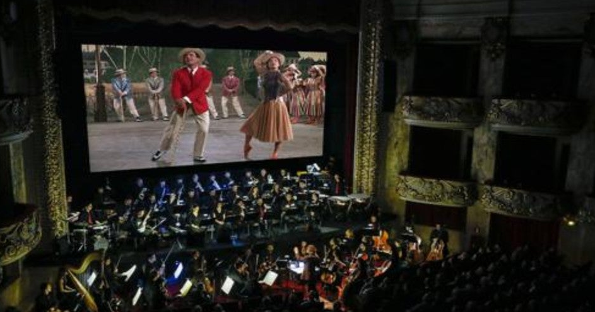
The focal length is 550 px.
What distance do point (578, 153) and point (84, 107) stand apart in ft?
53.0

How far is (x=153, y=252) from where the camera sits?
15.9m

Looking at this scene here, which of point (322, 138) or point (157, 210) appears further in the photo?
point (322, 138)

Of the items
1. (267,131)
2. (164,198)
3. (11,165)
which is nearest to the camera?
(11,165)

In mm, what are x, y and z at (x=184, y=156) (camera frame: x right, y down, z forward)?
(-4152, 2, 20461)

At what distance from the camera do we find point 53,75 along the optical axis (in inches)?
610

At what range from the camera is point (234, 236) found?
1738cm

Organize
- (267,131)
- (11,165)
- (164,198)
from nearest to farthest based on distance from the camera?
(11,165), (164,198), (267,131)

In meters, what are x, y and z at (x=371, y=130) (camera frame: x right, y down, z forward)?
(2.84, -0.99, 21.18)

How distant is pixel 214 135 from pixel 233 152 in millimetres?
1035

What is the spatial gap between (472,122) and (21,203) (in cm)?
1427

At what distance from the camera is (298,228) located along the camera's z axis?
1857 cm

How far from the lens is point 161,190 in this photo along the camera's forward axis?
1888 cm

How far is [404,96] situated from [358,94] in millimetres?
1792

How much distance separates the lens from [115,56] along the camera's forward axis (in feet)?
61.0

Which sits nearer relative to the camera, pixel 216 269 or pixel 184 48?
pixel 216 269

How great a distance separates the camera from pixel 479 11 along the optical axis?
19045 mm

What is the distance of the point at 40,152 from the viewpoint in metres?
15.7

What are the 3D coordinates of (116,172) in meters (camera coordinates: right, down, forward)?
(-6.22, 0.57, 19.15)

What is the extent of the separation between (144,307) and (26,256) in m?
3.81

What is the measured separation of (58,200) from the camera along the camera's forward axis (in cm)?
1601

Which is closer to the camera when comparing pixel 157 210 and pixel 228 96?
pixel 157 210

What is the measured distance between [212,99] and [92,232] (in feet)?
23.0
